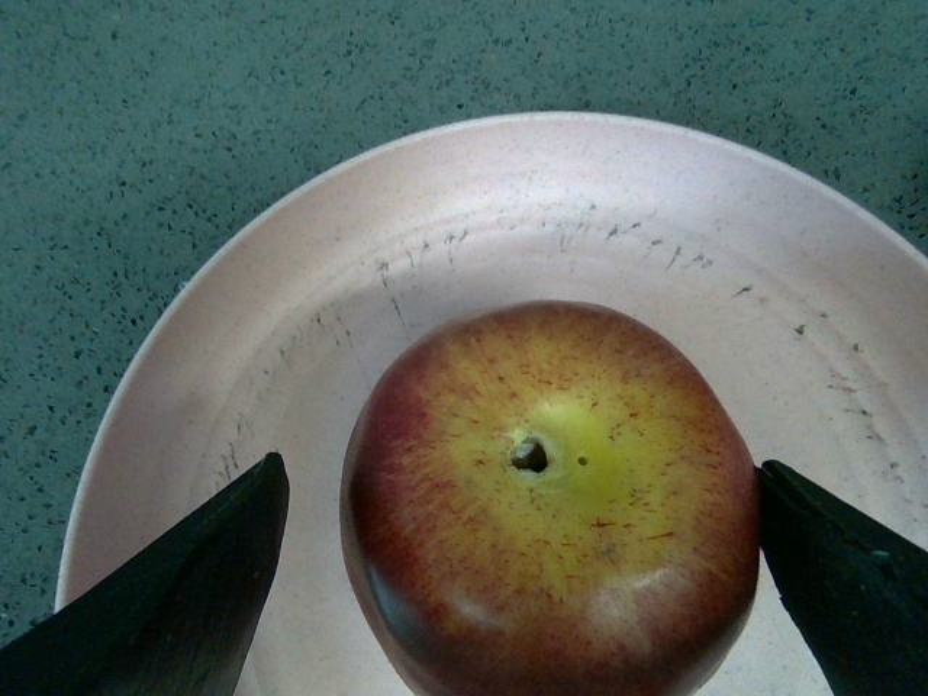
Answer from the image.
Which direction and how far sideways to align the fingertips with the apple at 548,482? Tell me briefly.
Roughly 0.3 centimetres to the right.

